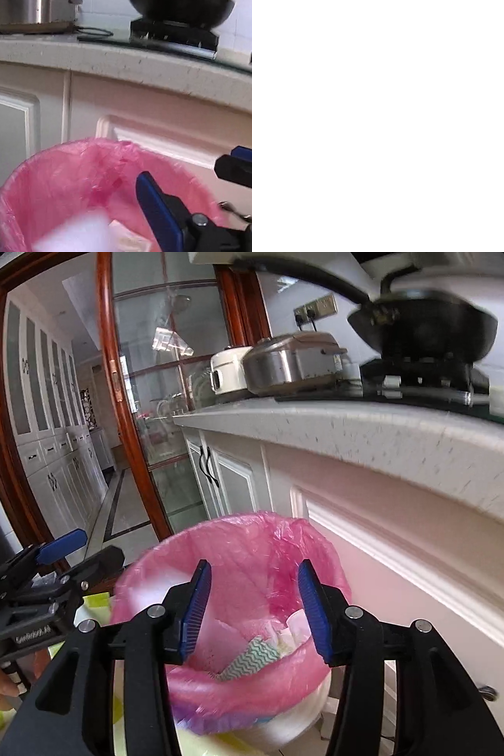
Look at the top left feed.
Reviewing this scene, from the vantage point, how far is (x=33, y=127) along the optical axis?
0.425 meters

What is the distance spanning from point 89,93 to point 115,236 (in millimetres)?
246

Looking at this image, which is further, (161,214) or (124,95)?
(124,95)

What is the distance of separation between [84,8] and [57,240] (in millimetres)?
894

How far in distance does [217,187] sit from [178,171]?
0.108 m

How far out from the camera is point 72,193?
32.8 centimetres

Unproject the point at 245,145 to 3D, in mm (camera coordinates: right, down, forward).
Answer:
(187, 30, 304)

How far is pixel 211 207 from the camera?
0.229 meters

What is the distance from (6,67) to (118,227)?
14.87 inches

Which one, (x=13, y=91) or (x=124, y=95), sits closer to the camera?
(x=124, y=95)

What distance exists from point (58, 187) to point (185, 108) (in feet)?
0.706

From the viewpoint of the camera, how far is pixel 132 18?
2.715 feet

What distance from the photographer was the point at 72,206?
33.6 centimetres

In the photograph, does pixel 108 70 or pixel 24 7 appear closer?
pixel 108 70

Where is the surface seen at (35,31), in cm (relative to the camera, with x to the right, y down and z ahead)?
(-27.4, -30.4, 61.7)

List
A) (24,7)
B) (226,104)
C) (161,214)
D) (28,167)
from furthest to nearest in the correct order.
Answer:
(24,7), (226,104), (28,167), (161,214)

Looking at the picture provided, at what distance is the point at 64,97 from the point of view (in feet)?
1.220

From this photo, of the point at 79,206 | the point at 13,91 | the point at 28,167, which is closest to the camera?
the point at 28,167

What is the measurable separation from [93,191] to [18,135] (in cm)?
22.9

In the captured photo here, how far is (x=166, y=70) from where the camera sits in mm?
278

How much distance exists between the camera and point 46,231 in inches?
11.54

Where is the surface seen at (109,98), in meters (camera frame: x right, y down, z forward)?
(-0.026, -0.043, 0.345)

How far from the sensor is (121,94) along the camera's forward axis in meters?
0.335
